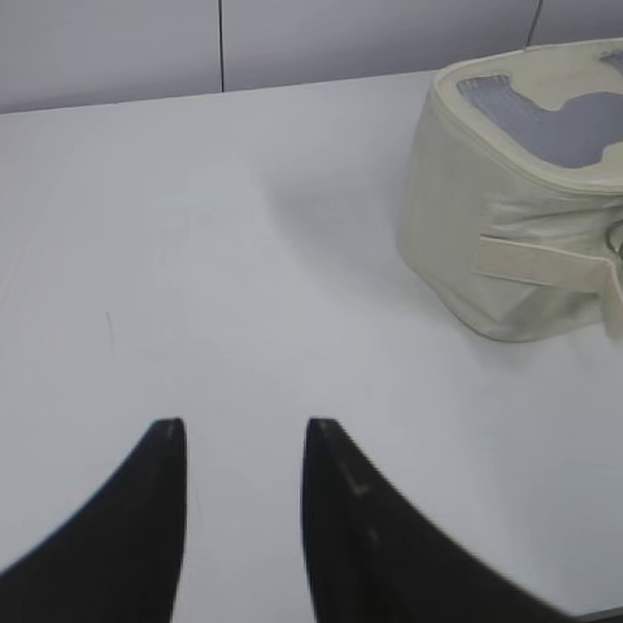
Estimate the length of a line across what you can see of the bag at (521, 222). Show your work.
Real span ~ 20.0 cm
Edge pixels: (521, 51), (521, 340)
Apparent span = 340 - 51 = 289 px
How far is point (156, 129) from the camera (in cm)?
65.2
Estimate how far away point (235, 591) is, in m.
0.340
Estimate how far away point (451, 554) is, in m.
0.075
